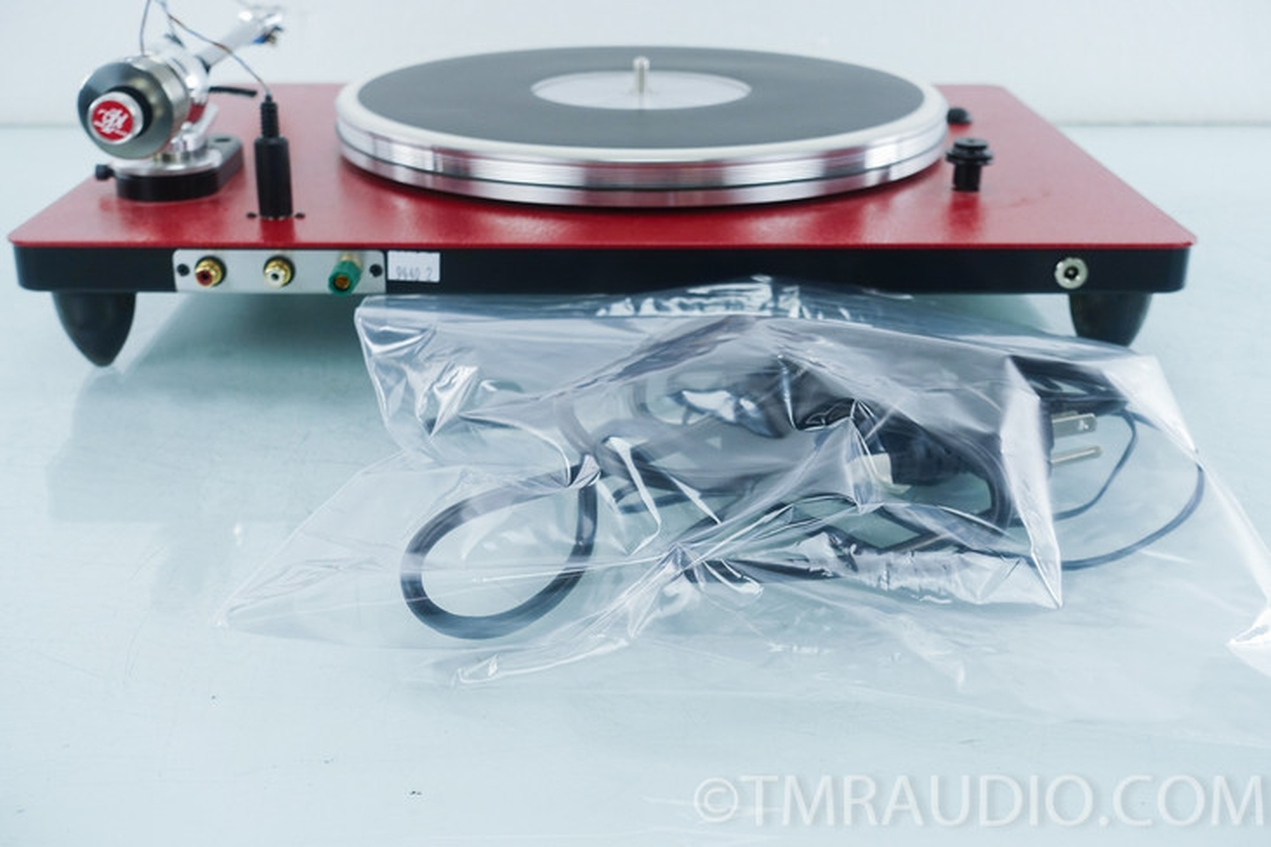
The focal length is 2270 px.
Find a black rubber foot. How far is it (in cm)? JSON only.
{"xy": [96, 321], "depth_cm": 84.7}
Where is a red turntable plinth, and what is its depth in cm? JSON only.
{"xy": [619, 250], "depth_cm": 79.7}
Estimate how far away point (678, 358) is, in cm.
72.2
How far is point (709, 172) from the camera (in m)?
0.83
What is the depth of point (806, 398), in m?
0.70
